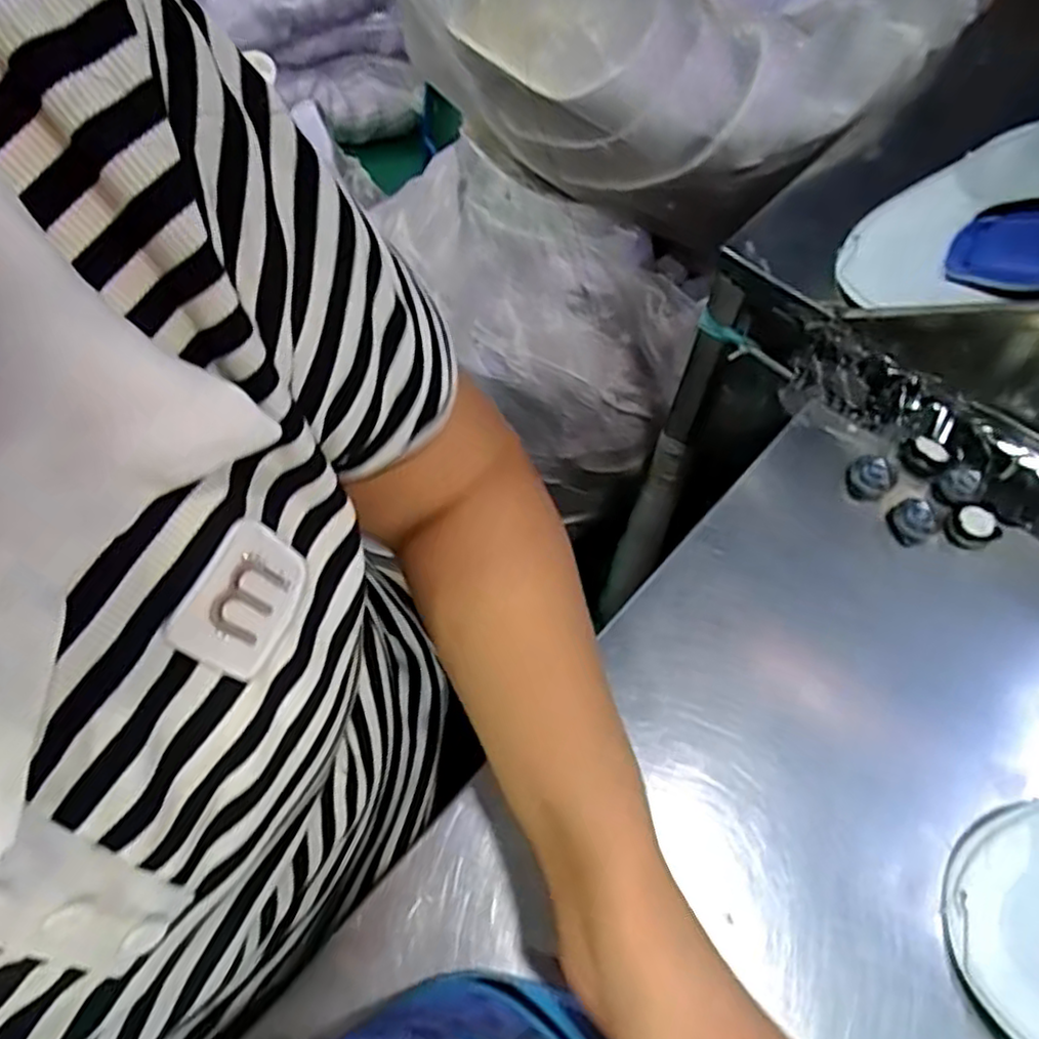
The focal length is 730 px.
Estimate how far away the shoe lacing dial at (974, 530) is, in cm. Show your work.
Opposite edges: (944, 528), (1003, 528)
Real size: about 3.7 cm
Size in the image = 1003 - 944 = 59 px
Distance = focal length * real size / size in the image = 730 * 3.7 / 59 = 45.8 cm
